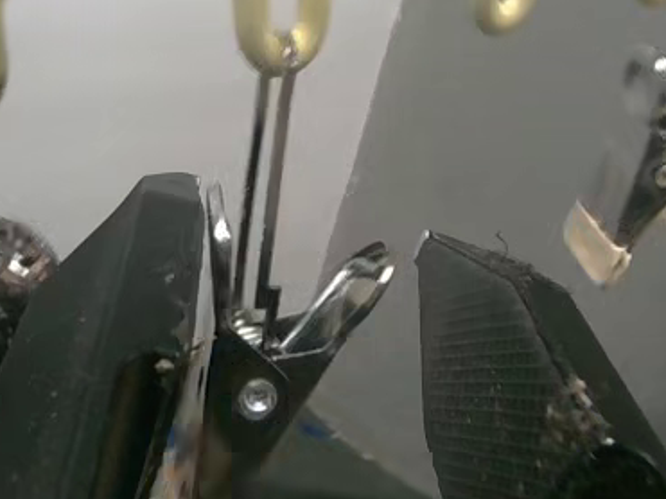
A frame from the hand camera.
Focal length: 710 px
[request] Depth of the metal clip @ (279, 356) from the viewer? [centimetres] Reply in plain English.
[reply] The depth of the metal clip @ (279, 356) is 9.7 cm.
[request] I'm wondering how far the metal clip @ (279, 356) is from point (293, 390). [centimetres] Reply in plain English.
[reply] distance from point (293, 390) to the metal clip @ (279, 356) is roughly 0.5 cm
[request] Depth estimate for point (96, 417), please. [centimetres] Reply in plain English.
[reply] Point (96, 417) sits 5.8 cm from the camera.
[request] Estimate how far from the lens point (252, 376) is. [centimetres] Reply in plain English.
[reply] The camera's distance to point (252, 376) comes out to 9.2 cm.
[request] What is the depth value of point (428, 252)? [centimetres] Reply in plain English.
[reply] The distance from the camera to point (428, 252) is 10.5 cm.
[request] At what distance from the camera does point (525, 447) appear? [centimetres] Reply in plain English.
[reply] The depth of point (525, 447) is 7.5 cm.
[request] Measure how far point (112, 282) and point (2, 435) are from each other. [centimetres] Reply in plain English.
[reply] Going straight from point (112, 282) to point (2, 435) covers 1.9 cm.
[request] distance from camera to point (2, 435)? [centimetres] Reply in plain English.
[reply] Point (2, 435) appears at a camera distance of 5.7 cm.
